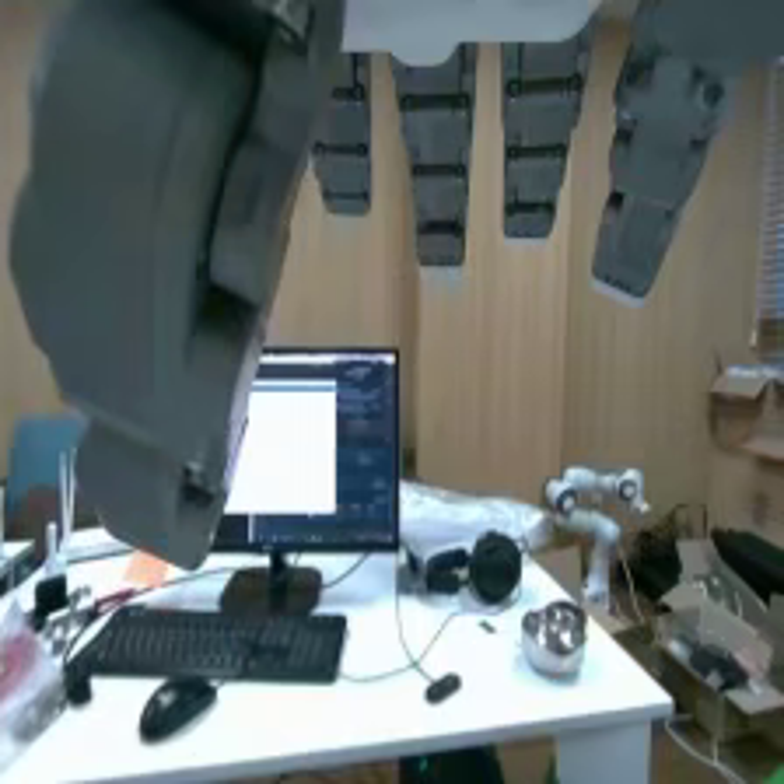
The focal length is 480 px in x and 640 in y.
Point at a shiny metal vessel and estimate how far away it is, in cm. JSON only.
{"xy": [554, 642], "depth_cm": 81.2}
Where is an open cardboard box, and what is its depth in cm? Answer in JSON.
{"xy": [736, 715], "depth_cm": 177.6}
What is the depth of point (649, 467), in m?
3.22
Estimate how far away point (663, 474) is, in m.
3.23
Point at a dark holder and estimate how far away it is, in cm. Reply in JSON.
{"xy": [50, 596], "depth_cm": 93.7}
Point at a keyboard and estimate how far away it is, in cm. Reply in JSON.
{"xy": [215, 645], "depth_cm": 83.0}
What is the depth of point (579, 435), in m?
3.13
